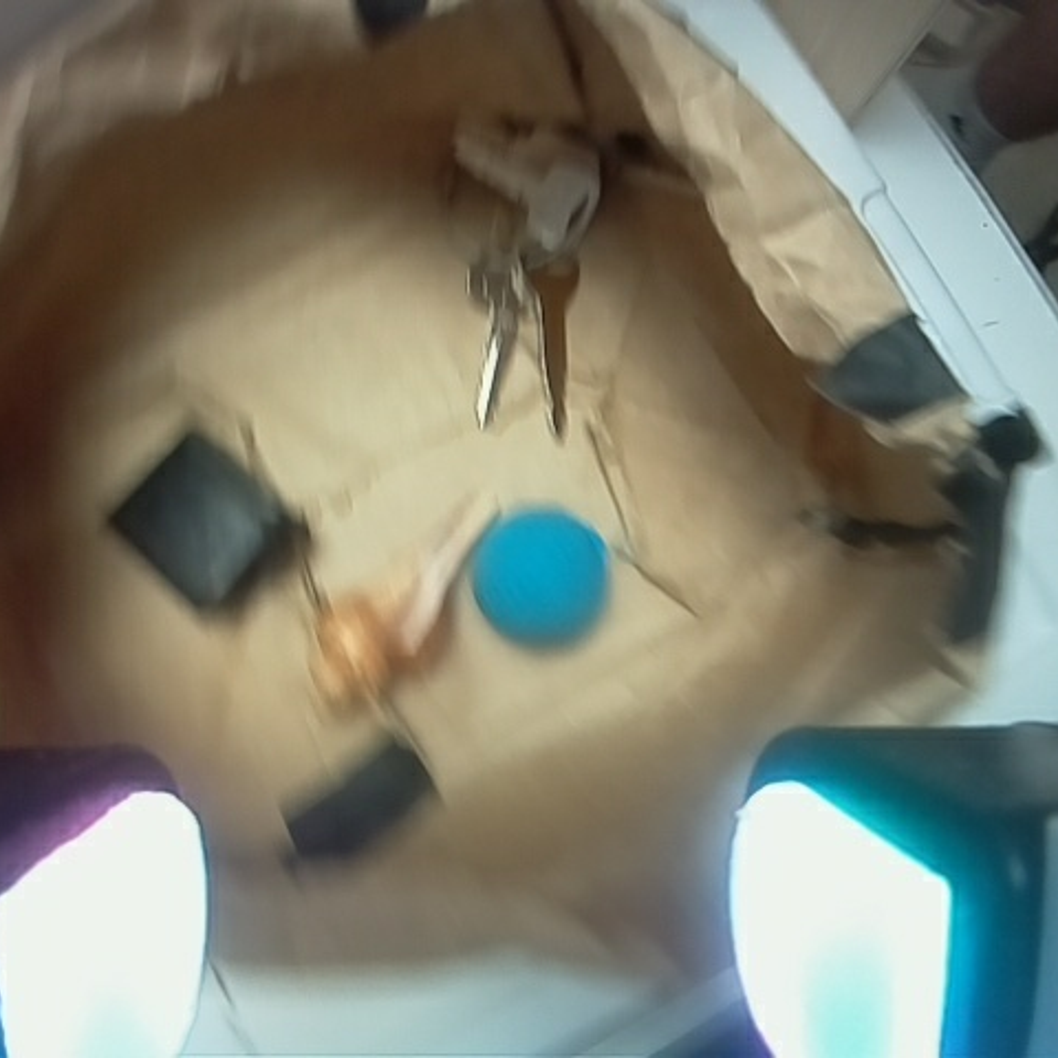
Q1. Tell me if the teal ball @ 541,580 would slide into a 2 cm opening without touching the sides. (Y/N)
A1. N.

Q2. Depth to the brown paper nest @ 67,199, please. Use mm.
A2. I'd say 185 mm.

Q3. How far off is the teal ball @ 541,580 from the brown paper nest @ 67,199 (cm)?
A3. They're about 16.5 cm apart.

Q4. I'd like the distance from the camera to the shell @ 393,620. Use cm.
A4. It's about 22.6 cm away.

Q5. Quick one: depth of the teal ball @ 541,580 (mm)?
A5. Estimated at 211 mm.

